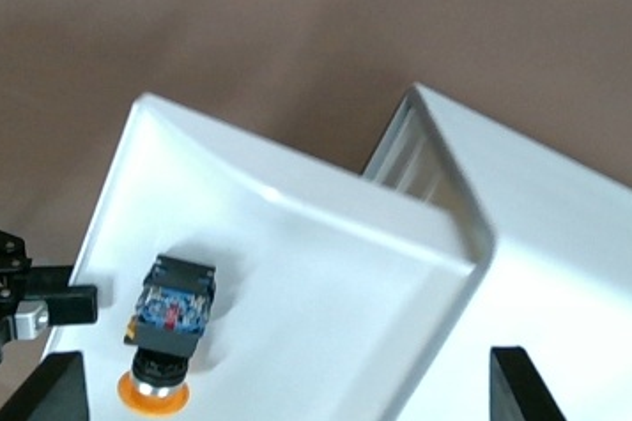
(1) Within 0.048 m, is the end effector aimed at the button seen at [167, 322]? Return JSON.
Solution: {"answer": false}
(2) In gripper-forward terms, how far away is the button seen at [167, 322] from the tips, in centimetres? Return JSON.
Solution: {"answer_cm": 16.7}
